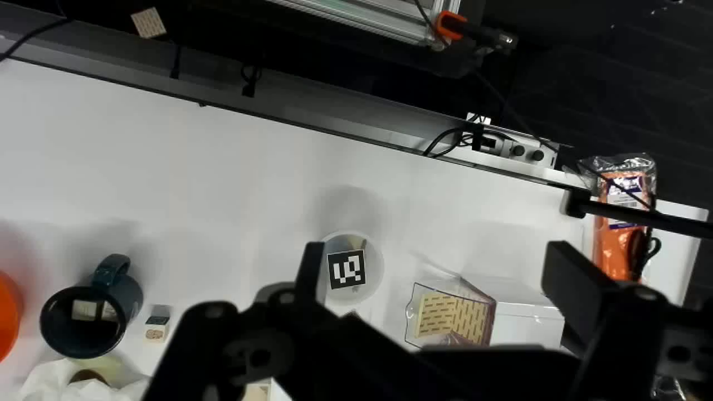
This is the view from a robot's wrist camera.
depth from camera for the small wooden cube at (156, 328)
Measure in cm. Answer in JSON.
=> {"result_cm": 62.2}
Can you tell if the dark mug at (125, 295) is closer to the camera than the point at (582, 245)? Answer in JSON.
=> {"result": true}
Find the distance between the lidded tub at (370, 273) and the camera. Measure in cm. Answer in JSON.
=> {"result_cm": 63.2}
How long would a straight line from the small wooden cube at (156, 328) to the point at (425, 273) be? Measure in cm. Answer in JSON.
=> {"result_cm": 44.7}
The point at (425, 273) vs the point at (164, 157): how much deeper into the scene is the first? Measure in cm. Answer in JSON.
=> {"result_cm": 11.5}
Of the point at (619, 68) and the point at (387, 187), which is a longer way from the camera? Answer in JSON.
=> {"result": "point at (619, 68)"}
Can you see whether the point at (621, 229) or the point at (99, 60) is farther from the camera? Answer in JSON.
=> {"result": "point at (621, 229)"}
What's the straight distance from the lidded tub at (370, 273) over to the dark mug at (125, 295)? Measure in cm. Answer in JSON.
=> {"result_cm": 35.2}
